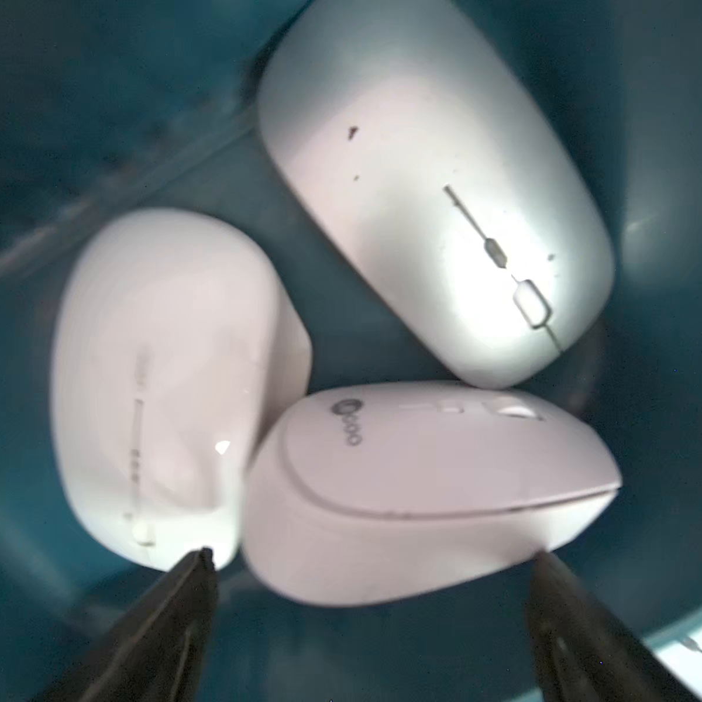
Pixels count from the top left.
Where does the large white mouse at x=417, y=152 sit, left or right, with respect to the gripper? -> right
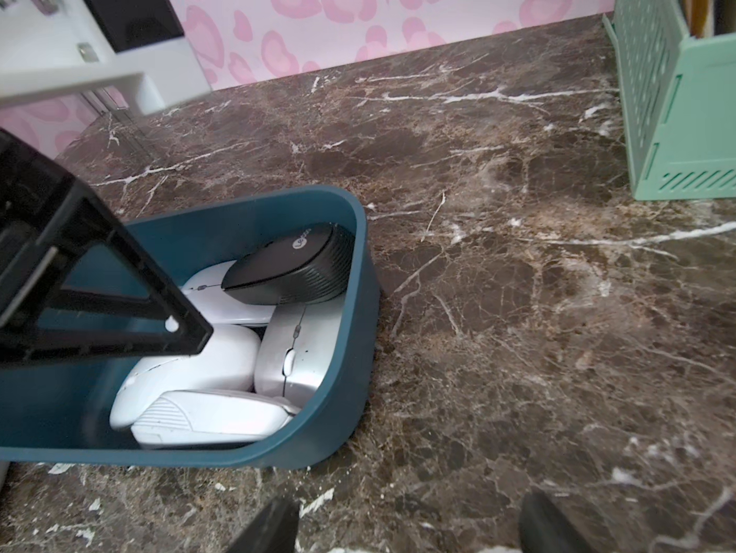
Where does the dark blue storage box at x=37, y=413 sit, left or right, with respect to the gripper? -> left
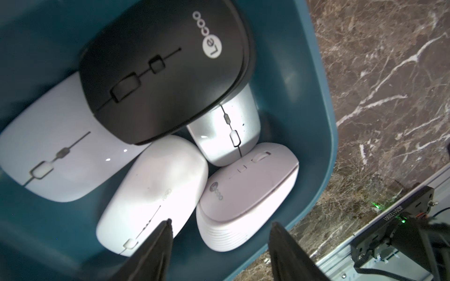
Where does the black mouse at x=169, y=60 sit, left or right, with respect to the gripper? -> left
